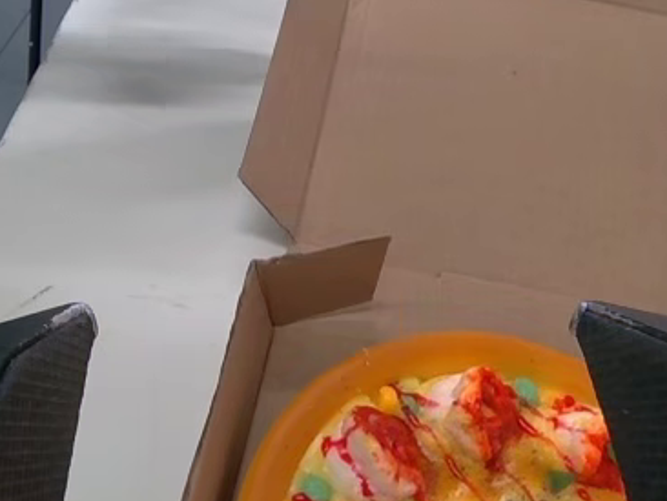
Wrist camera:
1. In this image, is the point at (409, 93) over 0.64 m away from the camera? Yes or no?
no
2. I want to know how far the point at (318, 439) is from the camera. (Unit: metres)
0.234 m
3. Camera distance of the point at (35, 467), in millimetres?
75 mm
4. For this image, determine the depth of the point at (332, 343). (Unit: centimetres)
27.3 cm
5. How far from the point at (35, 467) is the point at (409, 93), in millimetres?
316 mm
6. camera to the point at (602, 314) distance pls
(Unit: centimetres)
9.9 cm
